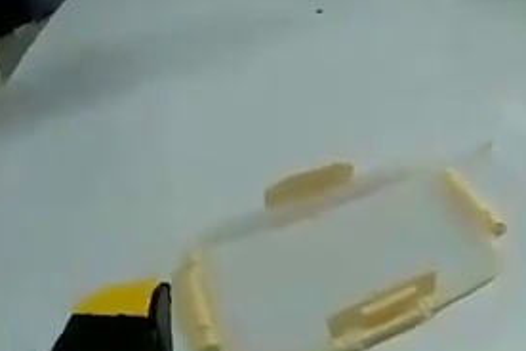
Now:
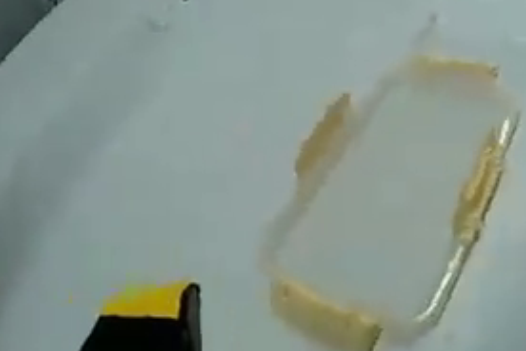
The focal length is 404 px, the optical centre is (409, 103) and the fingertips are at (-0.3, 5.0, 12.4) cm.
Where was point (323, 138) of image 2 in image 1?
[310, 186]
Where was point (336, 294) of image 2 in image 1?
[220, 307]
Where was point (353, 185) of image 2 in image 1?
[303, 239]
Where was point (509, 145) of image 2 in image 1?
[455, 301]
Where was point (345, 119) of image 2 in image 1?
[343, 183]
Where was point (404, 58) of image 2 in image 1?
[437, 163]
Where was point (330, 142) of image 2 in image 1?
[316, 194]
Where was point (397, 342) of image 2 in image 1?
out of view
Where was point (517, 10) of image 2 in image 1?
out of view
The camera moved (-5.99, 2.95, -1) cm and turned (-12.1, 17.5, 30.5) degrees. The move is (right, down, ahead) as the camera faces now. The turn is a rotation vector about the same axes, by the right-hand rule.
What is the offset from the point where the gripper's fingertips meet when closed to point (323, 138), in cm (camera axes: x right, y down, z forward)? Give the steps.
Match in image 1: (310, 186)
Lens distortion: small
Without the rotation = (310, 186) rotated by (12.1, -17.5, -30.5) degrees = (217, 183)
Disparity in x = 217 − 323 = -106 px
Pixels from centre = 217 − 409 = -192 px
Depth = (focal length × move right − pixels from centre × move ahead) ÷ disparity = (404 × (-5.99) − (-192) × (-1)) ÷ (-106) = (-2419.96 − 192) ÷ (-106) = -2611.96 ÷ (-106) = 24.6 cm
Right of the camera ≈ -5.4 cm
Down from the camera ≈ 2.2 cm
From the fingertips = (right, down, depth) − fingertips = (-5.4, 2.2, 24.6) − (-0.3, 5.0, 12.4) = (-5.1, -2.8, 12.2) cm
Between the fingers? no
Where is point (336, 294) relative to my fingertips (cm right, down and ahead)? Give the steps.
Match in image 1: (220, 307)
Lens distortion: large, but it mostly cancels out here
Without the rotation = (220, 307) rotated by (12.1, -17.5, -30.5) degrees = (205, 335)
Disparity in x = 205 − 336 = -131 px
Pixels from centre = 205 − 409 = -204 px
Depth = (focal length × move right − pixels from centre × move ahead) ÷ disparity = (404 × (-5.99) − (-204) × (-1)) ÷ (-131) = (-2419.96 − 204) ÷ (-131) = -2623.96 ÷ (-131) = 20.0 cm
Right of the camera ≈ -4.0 cm
Down from the camera ≈ 10.4 cm
From the fingertips = (right, down, depth) − fingertips = (-4.0, 10.4, 20.0) − (-0.3, 5.0, 12.4) = (-3.7, 5.4, 7.6) cm
Between the fingers? no
